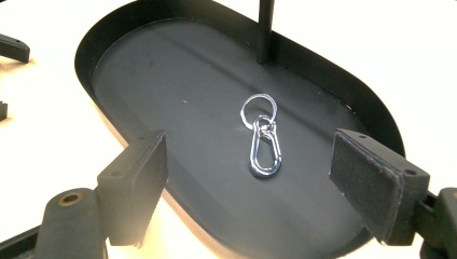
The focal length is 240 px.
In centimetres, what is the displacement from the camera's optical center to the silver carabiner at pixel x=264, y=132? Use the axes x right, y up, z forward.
2.9, -0.2, 18.5
